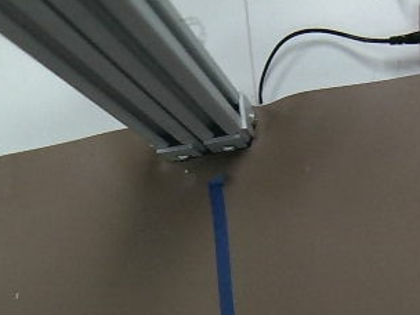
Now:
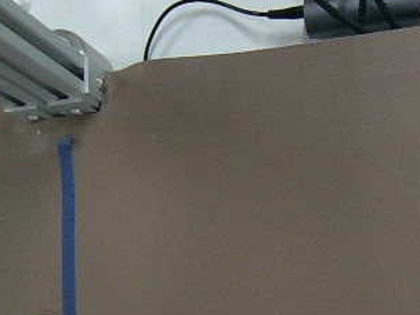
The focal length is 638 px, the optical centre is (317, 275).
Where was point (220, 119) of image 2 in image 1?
[377, 148]
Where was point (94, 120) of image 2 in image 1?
[245, 157]
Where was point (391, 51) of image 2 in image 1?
out of view
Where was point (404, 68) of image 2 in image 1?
out of view
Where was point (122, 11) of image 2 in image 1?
[229, 47]
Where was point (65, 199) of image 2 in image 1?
[219, 238]
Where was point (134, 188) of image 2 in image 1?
[292, 222]
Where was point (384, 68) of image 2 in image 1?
out of view
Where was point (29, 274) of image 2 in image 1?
out of view
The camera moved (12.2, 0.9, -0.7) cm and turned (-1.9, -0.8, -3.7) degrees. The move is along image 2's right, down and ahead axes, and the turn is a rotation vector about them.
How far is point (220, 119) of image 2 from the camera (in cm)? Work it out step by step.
Match in image 1: (377, 148)
Lens distortion: small
Corrected for the turn = (377, 148) rotated by (1.9, 0.8, 3.7) degrees = (395, 130)
Disparity in x = 395 − 220 = 175 px
Pixels from centre = 395 − 317 = 78 px
Depth = (focal length × move right − pixels from centre × move ahead) / disparity = (638 × 12.2 − 78 × (-0.7)) / 175 = (7783.6 − (-54.6)) / 175 = 7838.2 / 175 = 44.8 cm
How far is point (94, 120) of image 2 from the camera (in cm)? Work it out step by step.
Match in image 1: (245, 157)
Lens distortion: small
Corrected for the turn = (245, 157) rotated by (1.9, 0.8, 3.7) degrees = (262, 131)
Disparity in x = 262 − 94 = 168 px
Pixels from centre = 262 − 317 = -55 px
Depth = (focal length × move right − pixels from centre × move ahead) / disparity = (638 × 12.2 − (-55) × (-0.7)) / 168 = (7783.6 − 38.5) / 168 = 7745.1 / 168 = 46.1 cm
